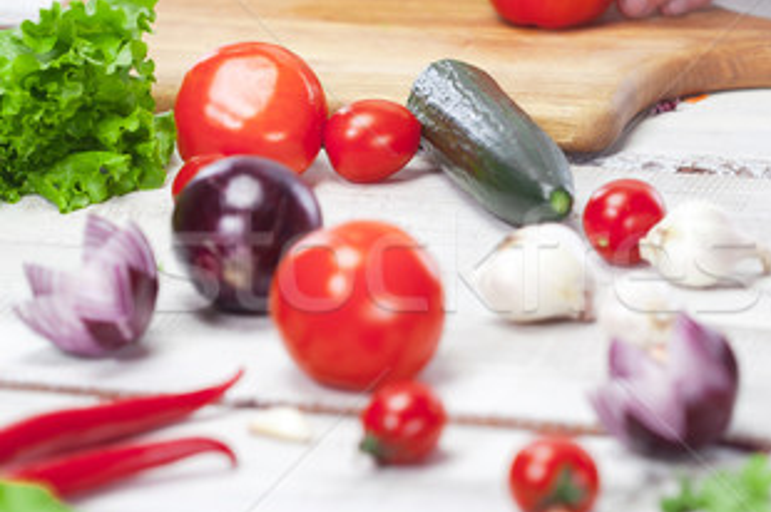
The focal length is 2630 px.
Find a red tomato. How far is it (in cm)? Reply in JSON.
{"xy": [359, 304], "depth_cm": 104.8}
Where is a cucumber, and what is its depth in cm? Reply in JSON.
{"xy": [491, 145], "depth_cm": 122.6}
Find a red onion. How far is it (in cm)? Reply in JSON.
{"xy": [95, 292], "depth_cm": 107.8}
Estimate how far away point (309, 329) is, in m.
1.055
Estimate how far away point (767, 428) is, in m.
1.036
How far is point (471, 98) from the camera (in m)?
1.259
